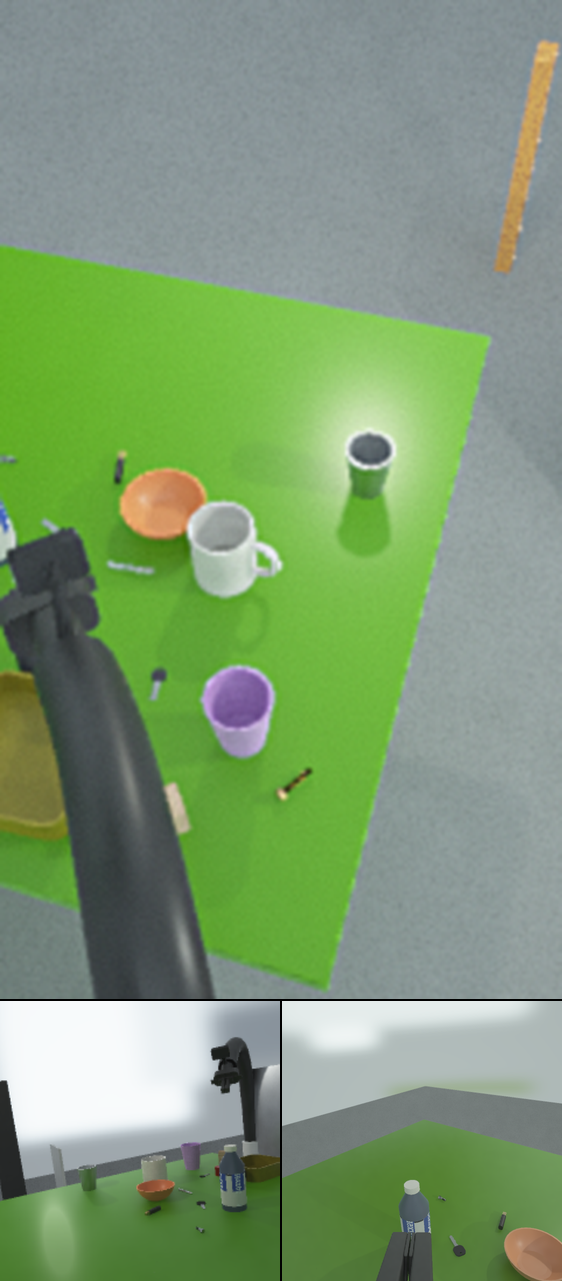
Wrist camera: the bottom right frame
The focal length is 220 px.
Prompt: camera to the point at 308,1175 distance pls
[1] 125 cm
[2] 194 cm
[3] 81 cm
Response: 3

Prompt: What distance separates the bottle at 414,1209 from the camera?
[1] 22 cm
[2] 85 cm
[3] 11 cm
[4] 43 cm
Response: 4

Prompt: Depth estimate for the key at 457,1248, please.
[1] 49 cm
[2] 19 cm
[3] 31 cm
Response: 1

